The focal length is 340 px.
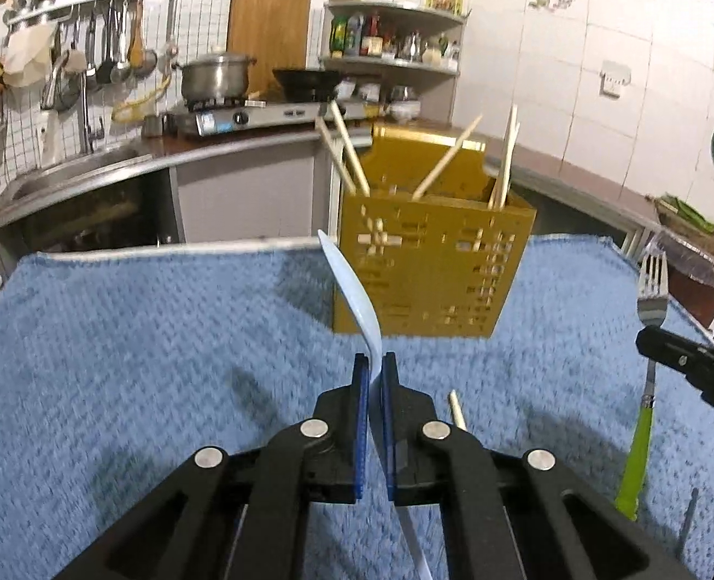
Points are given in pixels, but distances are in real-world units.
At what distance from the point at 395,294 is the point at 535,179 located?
0.958 meters

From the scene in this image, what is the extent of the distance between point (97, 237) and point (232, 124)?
532 millimetres

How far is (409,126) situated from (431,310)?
1408 mm

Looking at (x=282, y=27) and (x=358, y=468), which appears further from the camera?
(x=282, y=27)

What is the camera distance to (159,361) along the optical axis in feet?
0.790

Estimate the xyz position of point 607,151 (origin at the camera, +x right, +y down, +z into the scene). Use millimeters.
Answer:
(1136, -628, 1131)

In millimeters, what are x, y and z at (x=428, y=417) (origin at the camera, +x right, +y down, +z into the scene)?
(20, 35, 88)

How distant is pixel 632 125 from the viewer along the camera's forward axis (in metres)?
0.987

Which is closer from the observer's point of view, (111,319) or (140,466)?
(140,466)

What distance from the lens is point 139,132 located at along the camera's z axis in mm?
1055

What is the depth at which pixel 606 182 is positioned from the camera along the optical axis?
1.092 m

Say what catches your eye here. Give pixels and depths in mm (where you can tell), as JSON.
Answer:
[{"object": "blue textured towel", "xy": [101, 370], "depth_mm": 219}, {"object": "mustard-yellow perforated plastic utensil holder", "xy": [429, 271], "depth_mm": 260}, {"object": "pale blue plastic spoon", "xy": [352, 293]}]

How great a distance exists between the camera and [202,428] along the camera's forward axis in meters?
0.201

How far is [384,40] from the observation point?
140.2 centimetres

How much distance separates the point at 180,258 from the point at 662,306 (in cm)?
45.9

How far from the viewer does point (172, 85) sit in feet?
3.458

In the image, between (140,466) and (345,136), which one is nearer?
(140,466)

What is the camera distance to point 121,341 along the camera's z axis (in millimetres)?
249
